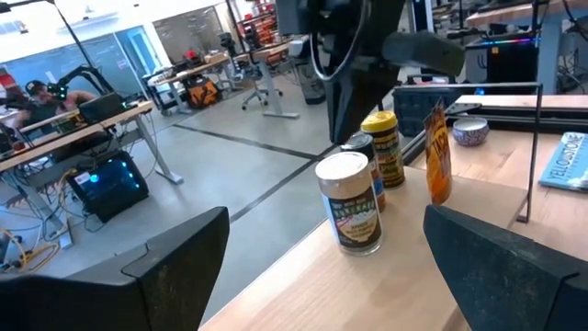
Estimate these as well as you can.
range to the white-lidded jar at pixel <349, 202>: 31.9 centimetres
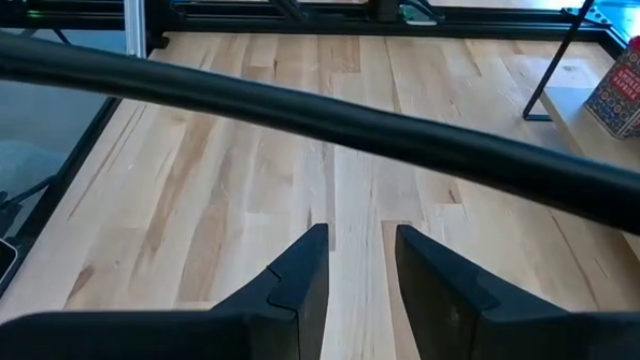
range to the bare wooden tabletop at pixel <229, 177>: 36.5 centimetres
